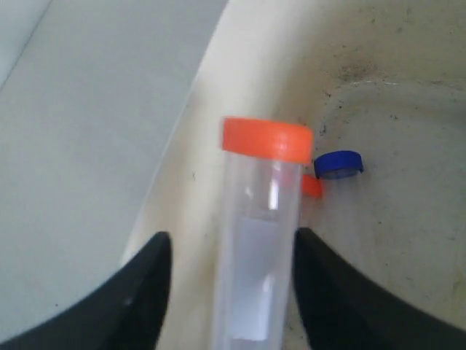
**Question:** How long would the blue cap be if I held it up to a ruler?
(1) 3.6 cm (2) 1.7 cm (3) 0.4 cm (4) 0.8 cm
**Answer:** 1

**Question:** I'd like the distance from the camera to the blue cap.
(1) 27.0 cm (2) 16.2 cm
**Answer:** 1

